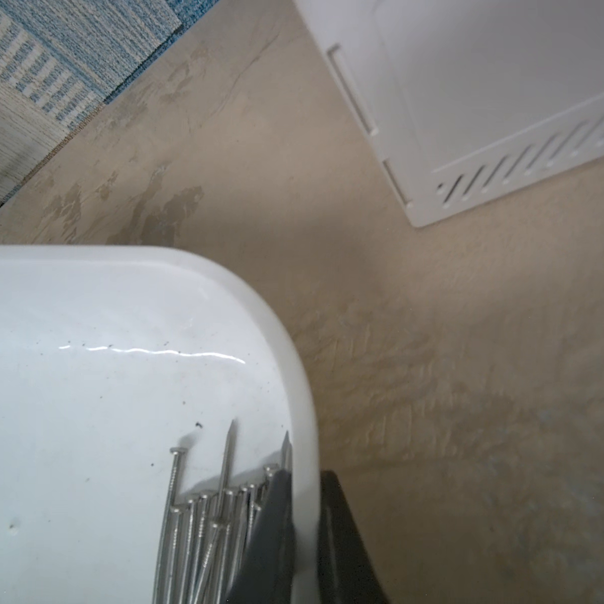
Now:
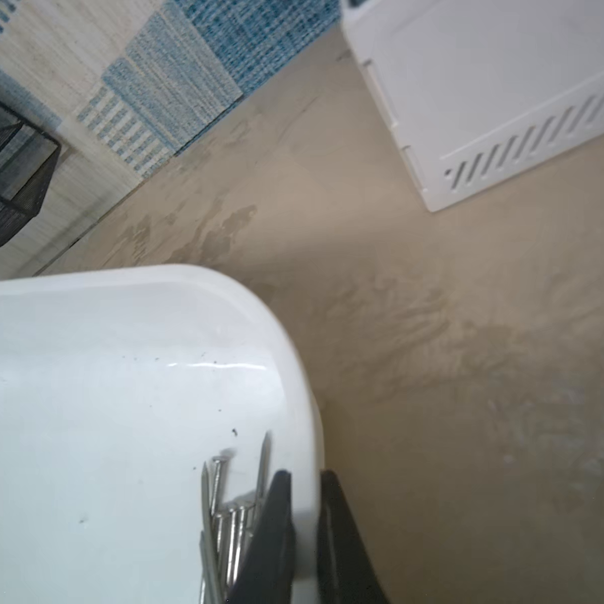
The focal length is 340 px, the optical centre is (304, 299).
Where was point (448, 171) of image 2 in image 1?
[440, 185]
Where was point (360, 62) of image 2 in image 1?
[323, 48]
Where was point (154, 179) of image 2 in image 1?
[81, 135]
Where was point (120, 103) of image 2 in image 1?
[22, 33]
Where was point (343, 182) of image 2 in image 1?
[306, 168]
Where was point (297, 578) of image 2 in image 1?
on the gripper
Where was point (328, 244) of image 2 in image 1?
[290, 253]
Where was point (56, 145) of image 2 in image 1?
out of view
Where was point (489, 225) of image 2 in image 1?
[488, 254]
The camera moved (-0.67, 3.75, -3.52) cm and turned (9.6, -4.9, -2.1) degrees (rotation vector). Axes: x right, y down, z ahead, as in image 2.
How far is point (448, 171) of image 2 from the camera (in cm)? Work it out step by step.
Same point in image 1: (440, 185)
Lens distortion: small, but non-square pixels can throw off triangulation
Depth by eye ≈ 15.0 cm
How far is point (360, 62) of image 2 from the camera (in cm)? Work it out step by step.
Same point in image 1: (323, 48)
Lens distortion: small, but non-square pixels can throw off triangulation
Depth by eye ≈ 11.5 cm
